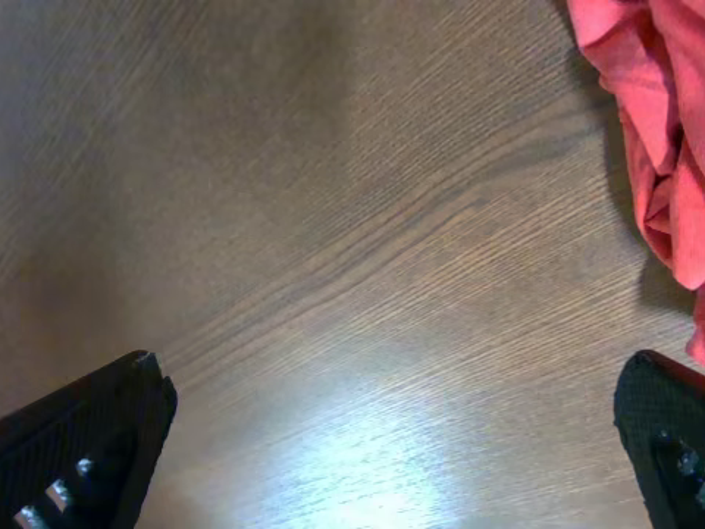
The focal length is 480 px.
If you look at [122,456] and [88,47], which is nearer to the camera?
[122,456]

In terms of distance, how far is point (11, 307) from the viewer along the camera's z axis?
1.449 feet

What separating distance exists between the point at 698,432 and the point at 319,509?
360 millimetres

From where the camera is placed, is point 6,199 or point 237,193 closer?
point 237,193

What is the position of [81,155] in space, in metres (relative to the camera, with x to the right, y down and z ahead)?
(-0.184, -0.075, 0.341)

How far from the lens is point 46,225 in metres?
0.382

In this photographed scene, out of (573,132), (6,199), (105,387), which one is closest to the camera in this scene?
(105,387)

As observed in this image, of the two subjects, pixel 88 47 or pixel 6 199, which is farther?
pixel 6 199

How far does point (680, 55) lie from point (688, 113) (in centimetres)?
2.1

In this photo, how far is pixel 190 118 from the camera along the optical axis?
0.294m

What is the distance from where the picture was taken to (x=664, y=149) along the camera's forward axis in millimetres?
176

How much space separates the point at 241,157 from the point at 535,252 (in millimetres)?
177

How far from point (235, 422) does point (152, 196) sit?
0.182m

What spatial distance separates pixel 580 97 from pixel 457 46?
6.2cm

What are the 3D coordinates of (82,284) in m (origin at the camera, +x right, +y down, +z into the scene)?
(-0.210, 0.016, 0.391)

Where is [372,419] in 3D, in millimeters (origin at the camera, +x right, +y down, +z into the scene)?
(14, 105, 324)

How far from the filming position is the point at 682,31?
0.507ft

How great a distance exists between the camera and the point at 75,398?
0.258 ft

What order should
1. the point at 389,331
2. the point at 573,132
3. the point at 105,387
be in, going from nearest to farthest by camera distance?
the point at 105,387 → the point at 573,132 → the point at 389,331

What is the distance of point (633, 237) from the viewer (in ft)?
0.712

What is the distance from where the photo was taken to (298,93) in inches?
10.24

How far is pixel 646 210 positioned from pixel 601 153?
3.4cm

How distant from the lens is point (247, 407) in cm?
37.0
